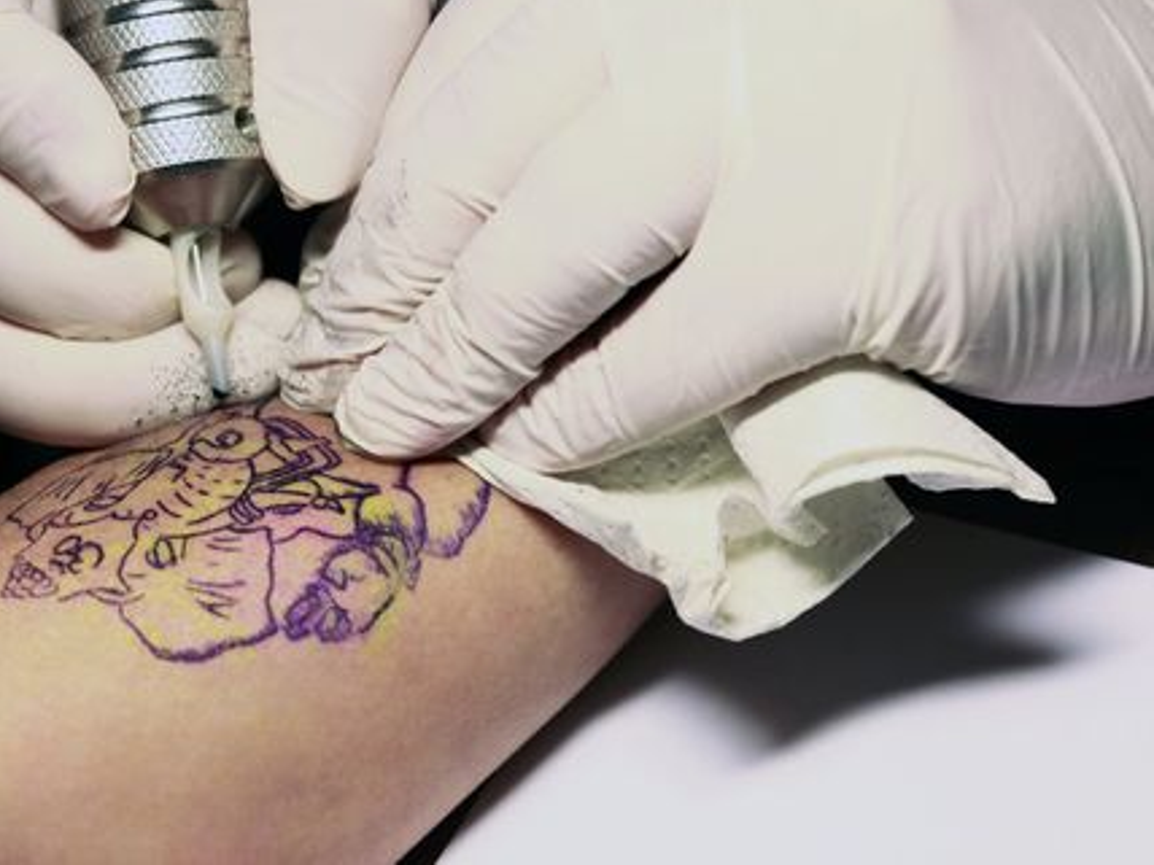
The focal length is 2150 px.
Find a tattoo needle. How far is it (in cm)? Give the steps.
Pixel: (203, 297)
Opposite edges: (192, 230), (222, 397)
Apparent span = √((222 − 192)² + (397 − 230)²) = 170 px
Actual span ≈ 2.4 cm
Distance from the camera = focal length × actual span / apparent span = 2150 × 2.4 / 170 = 30.4 cm
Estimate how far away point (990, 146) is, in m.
0.26
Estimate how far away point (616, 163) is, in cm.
26.9
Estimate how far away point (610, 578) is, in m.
0.30
